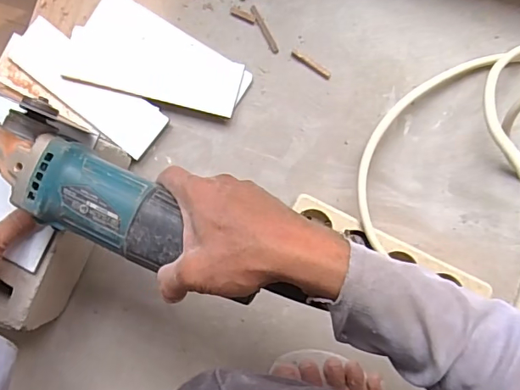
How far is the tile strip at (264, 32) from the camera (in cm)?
51.7
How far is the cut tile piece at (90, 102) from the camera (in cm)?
53.8
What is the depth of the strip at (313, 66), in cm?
50.9
